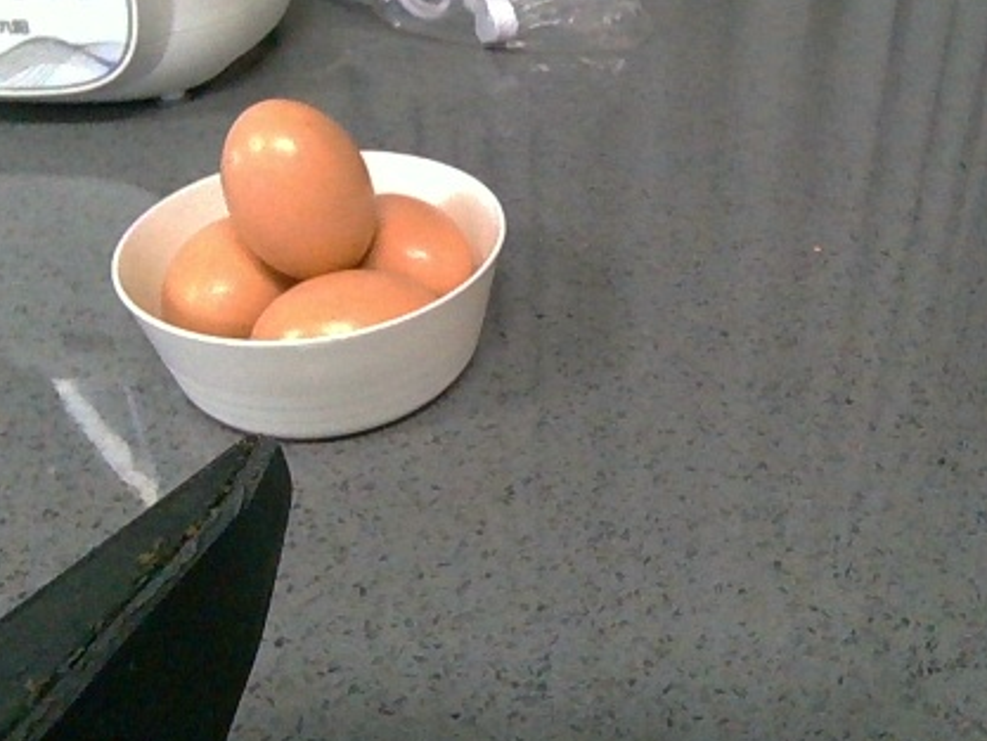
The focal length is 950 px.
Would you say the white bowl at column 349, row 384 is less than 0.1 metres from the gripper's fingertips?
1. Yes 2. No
2
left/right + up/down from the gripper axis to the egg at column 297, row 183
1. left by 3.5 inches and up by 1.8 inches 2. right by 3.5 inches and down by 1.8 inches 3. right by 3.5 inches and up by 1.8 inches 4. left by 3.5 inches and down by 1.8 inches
4
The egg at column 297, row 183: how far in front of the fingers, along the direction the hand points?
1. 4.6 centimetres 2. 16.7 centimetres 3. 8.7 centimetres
2
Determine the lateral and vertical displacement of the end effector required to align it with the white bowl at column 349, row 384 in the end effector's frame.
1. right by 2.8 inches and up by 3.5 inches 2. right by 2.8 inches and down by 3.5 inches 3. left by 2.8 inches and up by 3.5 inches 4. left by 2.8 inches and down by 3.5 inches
4
